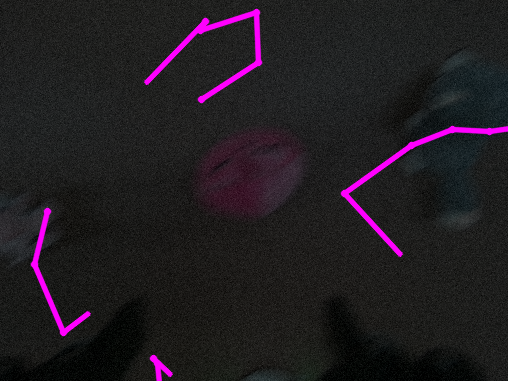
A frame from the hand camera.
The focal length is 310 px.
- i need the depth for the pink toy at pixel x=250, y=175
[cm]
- 44.3 cm.
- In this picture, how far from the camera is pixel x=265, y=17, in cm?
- 54.4 cm.
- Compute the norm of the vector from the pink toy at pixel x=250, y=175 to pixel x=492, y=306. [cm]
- 61.1 cm.
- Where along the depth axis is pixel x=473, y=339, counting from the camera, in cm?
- 66.4 cm.
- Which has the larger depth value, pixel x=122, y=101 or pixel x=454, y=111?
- Pixel x=122, y=101.
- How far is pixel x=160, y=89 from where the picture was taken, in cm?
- 57.7 cm.
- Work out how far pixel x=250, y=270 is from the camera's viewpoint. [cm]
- 64.9 cm.
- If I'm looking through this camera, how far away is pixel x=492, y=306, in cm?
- 64.6 cm.
